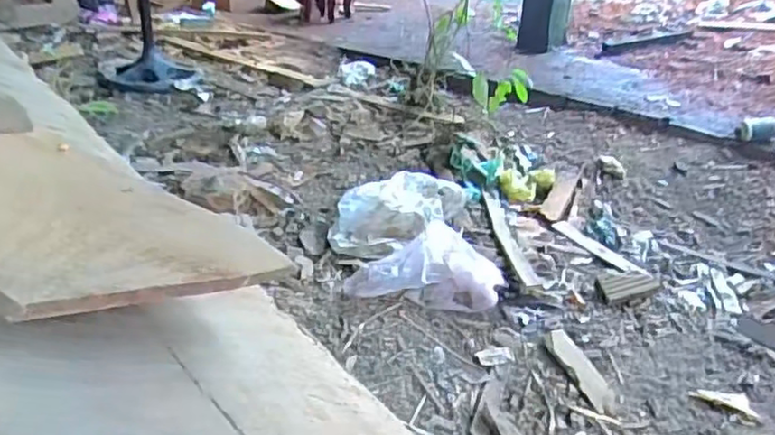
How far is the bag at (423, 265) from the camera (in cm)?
135.6
